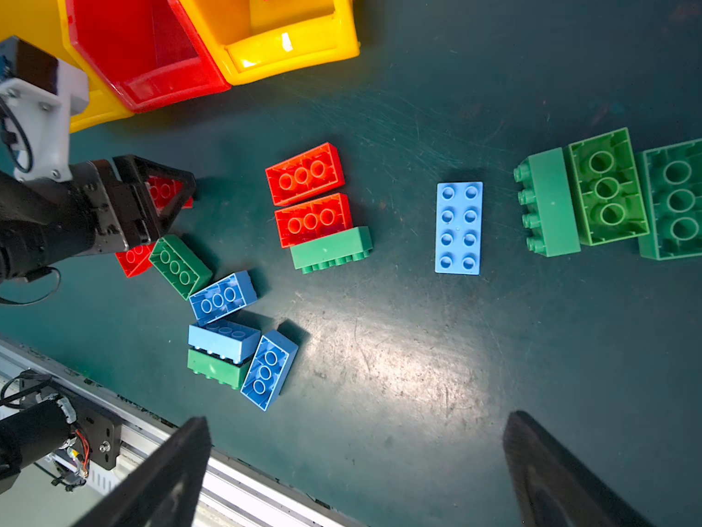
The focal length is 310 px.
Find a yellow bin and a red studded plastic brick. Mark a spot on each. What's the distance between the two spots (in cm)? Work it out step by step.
Yellow bin: at (262, 37), depth ≈ 24.0 cm
Red studded plastic brick: at (317, 218), depth ≈ 26.6 cm
Gap in the image plane ≈ 13.3 cm
Depth gap = 26.6 − 24.0 = 2.6 cm
Straight-line distance = √(gap in the image plane² + depth gap²) = √(13.3² + 2.6²) = 13.6 cm
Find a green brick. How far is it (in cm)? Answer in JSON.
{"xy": [677, 168], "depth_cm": 18.8}
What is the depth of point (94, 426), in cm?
39.6
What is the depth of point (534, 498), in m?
0.08
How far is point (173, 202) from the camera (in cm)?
28.3
